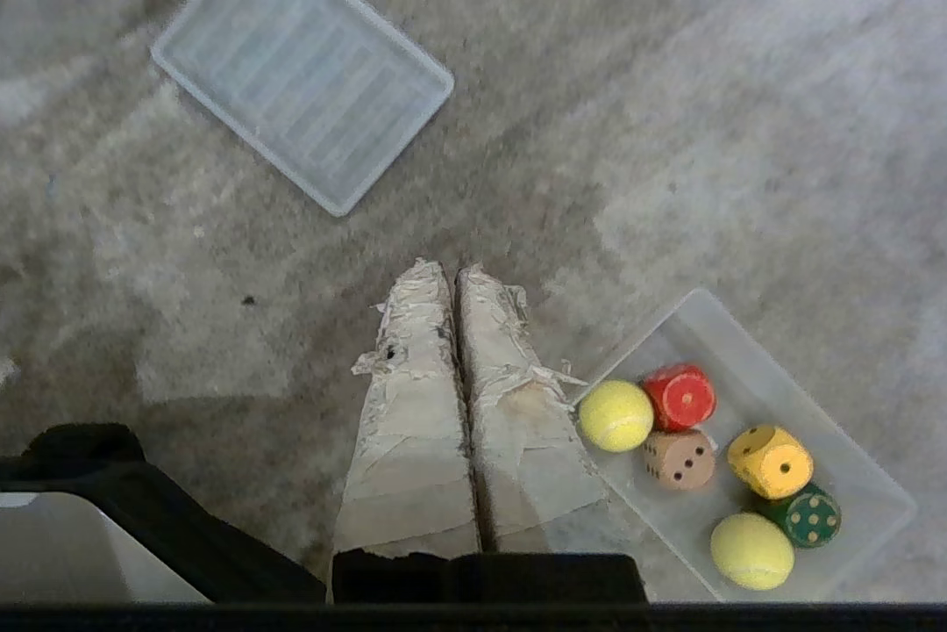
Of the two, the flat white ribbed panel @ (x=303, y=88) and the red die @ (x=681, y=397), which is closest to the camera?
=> The red die
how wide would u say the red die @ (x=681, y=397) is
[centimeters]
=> 5.5 cm
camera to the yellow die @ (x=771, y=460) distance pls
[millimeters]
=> 492 mm
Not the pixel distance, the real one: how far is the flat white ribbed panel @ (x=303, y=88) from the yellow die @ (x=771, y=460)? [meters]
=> 0.569 m
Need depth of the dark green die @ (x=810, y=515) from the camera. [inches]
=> 19.3 in
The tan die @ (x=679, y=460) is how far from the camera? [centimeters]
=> 49.8 cm
